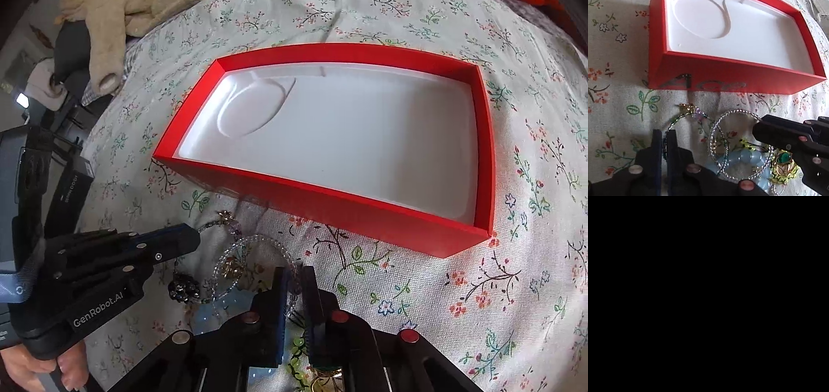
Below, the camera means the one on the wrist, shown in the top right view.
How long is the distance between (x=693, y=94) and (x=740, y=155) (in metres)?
0.069

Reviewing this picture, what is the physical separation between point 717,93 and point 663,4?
91mm

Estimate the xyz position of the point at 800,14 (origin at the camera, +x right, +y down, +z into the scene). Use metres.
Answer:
(0.125, -0.101, 0.182)

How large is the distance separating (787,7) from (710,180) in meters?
0.200

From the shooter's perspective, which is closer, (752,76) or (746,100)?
(752,76)

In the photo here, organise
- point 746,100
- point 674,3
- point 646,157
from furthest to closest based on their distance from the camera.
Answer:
1. point 746,100
2. point 674,3
3. point 646,157

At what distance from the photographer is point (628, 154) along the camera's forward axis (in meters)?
0.109

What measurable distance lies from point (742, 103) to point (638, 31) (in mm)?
116

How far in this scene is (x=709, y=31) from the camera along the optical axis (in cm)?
13.0

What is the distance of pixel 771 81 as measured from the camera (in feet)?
0.473

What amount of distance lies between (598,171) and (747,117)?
0.134 metres

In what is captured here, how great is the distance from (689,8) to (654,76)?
0.065 meters

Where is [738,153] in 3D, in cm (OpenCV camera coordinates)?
(2.9, 4.9, 15.1)

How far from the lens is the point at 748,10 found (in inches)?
6.25

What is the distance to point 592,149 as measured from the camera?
0.096 m

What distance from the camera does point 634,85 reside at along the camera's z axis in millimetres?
123

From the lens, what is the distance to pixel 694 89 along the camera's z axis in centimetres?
14.3

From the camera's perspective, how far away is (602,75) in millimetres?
112

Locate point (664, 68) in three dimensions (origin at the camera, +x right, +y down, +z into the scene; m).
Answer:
(-0.025, -0.017, 0.097)

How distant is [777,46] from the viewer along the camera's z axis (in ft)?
0.541

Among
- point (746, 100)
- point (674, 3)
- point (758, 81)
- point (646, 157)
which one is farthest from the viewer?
point (746, 100)

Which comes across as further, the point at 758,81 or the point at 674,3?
the point at 758,81
